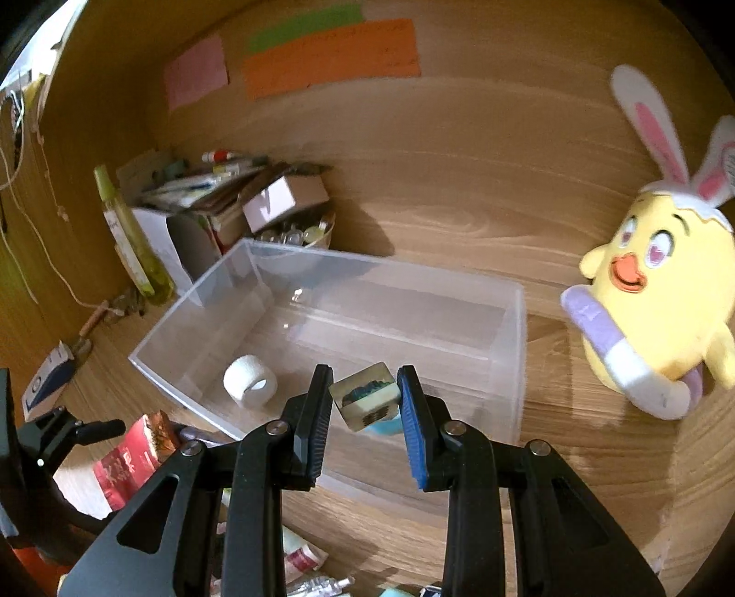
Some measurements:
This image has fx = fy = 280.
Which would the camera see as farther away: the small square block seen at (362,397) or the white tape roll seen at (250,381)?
the white tape roll
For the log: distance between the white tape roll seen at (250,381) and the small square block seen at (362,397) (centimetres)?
about 11.4 cm
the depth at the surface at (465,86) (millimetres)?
about 187 mm
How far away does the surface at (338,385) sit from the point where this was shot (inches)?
about 4.4 in
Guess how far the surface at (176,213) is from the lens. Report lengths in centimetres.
about 24.0 cm
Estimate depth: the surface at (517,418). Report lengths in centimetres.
about 11.6 cm
